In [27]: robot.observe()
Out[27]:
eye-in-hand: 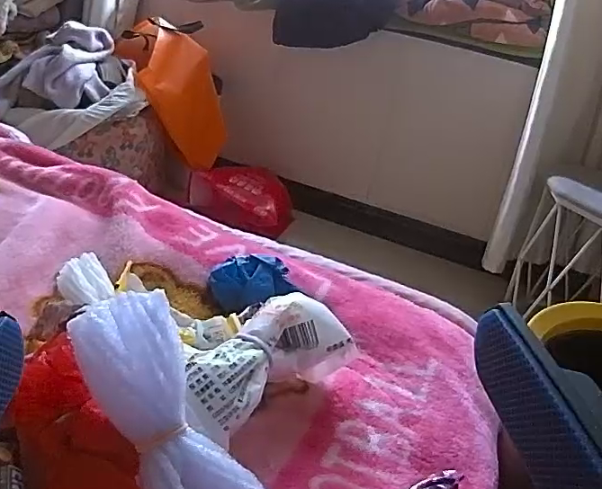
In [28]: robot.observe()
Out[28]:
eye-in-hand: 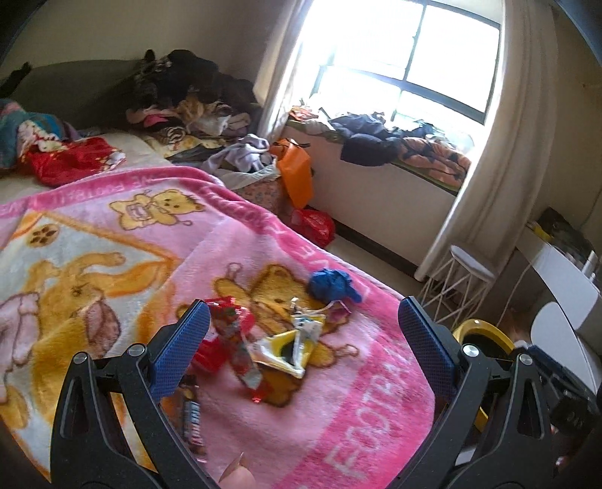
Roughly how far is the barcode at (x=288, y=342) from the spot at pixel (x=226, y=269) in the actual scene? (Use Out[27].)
126 mm
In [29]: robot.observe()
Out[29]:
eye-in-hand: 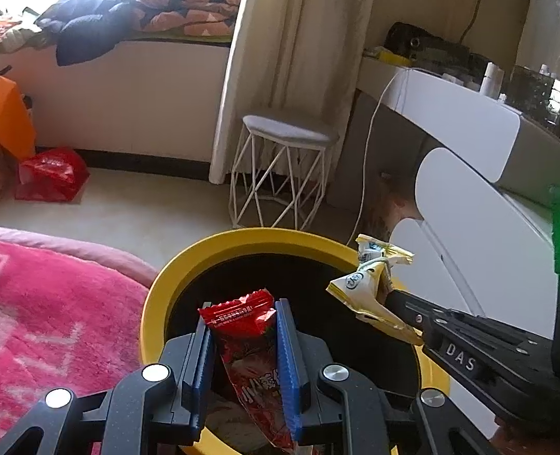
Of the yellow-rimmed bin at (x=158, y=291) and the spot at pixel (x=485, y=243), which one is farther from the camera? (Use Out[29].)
The spot at pixel (x=485, y=243)
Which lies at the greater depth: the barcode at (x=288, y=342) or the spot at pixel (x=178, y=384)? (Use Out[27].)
The barcode at (x=288, y=342)
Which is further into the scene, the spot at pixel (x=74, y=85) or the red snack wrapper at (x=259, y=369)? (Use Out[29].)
The spot at pixel (x=74, y=85)
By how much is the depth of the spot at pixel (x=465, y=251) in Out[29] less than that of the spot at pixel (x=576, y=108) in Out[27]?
719 mm
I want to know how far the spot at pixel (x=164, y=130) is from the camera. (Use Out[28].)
1186 mm
